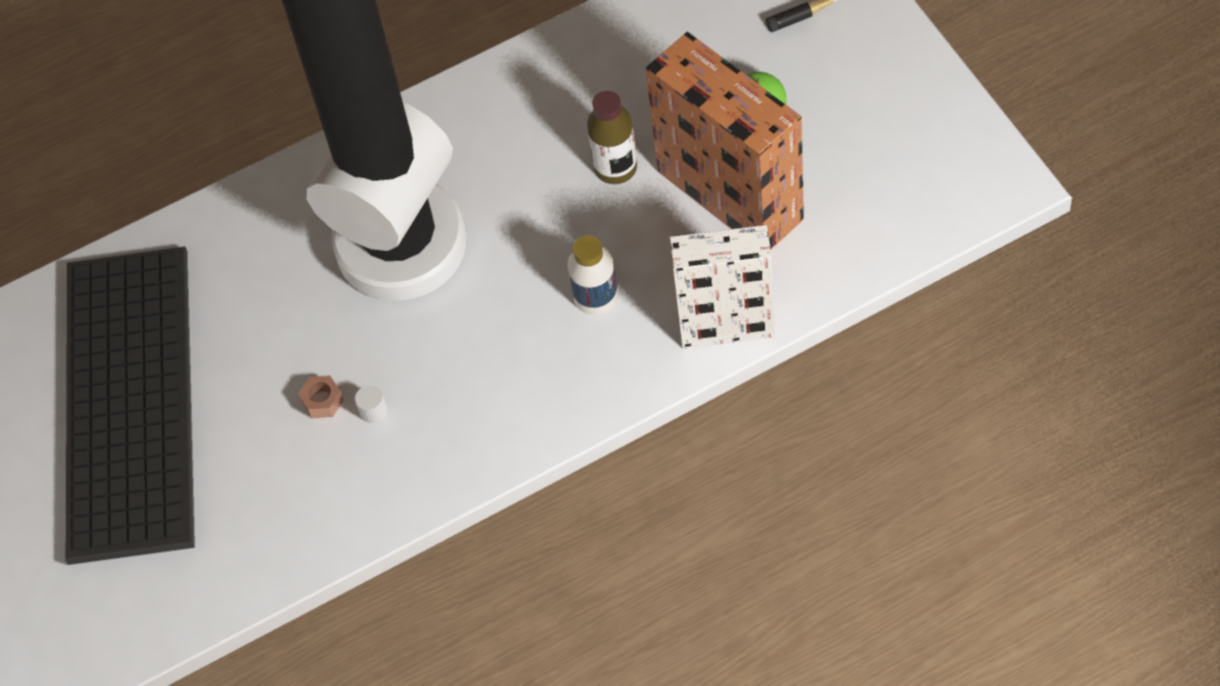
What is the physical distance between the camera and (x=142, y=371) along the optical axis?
2521 mm

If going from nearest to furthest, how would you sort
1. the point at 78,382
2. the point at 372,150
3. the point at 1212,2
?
the point at 372,150 → the point at 78,382 → the point at 1212,2

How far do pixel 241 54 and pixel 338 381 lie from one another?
4.007ft

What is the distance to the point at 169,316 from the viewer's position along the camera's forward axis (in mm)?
2552

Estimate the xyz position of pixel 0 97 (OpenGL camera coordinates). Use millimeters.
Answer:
(-915, 368, -3606)

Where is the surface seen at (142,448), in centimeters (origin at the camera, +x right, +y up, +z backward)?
(-48.2, -10.9, -247.5)

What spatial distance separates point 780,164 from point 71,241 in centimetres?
140.4

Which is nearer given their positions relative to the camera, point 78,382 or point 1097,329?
point 78,382

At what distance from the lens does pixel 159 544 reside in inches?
95.35

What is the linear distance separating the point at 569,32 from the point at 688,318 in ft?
1.446

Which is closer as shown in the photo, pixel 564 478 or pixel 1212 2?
pixel 564 478

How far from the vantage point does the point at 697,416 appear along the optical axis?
3.239 meters

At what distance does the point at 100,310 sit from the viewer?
2.563 metres

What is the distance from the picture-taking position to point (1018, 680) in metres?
3.016

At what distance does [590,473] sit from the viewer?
3.211 metres

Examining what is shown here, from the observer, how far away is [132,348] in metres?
2.540

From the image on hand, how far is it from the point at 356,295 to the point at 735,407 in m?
0.818
